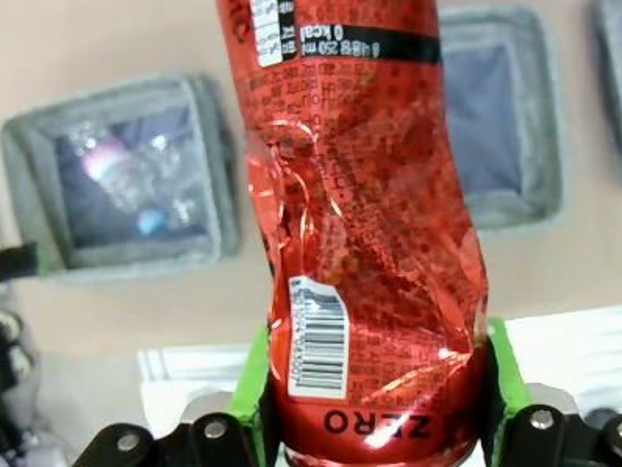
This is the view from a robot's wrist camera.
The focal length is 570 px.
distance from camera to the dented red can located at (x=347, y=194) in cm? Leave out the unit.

11.2

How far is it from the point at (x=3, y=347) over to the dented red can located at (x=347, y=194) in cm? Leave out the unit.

208.1

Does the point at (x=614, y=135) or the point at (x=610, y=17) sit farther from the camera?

point at (x=614, y=135)

